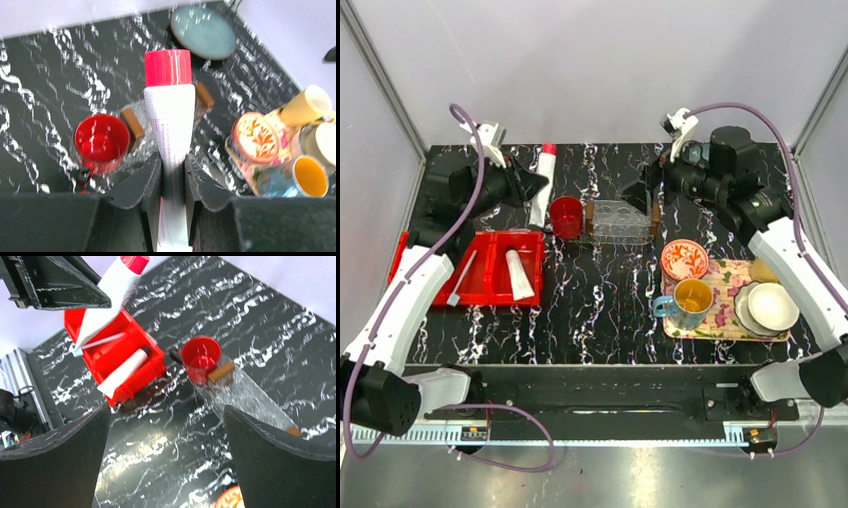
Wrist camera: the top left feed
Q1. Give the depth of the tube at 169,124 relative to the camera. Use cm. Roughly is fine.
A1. 13

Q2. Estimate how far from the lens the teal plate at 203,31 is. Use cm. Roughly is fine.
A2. 69

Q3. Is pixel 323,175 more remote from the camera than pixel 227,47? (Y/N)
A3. N.

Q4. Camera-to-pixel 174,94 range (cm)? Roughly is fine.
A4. 12

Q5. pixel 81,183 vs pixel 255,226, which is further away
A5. pixel 81,183

